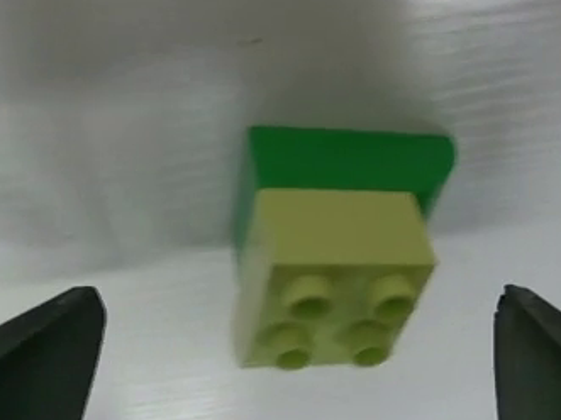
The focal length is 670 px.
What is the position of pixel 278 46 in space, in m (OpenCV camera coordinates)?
(0.000, -0.031, 0.130)

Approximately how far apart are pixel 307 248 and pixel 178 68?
43 millimetres

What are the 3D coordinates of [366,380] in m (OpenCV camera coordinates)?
(0.030, 0.059, 0.230)

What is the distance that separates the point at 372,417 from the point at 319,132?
147mm

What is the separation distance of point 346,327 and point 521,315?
0.03m

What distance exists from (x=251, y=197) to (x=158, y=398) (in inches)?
4.36

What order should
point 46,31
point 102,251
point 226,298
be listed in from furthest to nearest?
point 226,298
point 102,251
point 46,31

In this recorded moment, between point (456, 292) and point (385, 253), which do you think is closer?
point (385, 253)

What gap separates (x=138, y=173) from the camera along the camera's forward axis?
0.15m

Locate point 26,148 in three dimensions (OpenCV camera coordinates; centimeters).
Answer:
(-5.2, -1.3, 13.9)

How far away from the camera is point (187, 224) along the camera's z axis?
0.530 feet

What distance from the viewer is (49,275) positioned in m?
0.17

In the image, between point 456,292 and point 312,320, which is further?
point 456,292

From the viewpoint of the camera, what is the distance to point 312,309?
0.410ft

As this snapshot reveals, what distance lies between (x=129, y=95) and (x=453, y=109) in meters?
0.07

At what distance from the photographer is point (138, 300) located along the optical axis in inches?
7.09

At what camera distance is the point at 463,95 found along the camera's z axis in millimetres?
145

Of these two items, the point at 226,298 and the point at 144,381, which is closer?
the point at 226,298

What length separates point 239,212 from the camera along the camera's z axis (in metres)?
0.15

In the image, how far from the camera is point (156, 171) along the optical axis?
0.486 ft

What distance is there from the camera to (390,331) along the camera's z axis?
0.440ft

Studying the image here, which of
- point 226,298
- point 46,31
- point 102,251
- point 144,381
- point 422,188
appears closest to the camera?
point 46,31

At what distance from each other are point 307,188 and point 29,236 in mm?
69
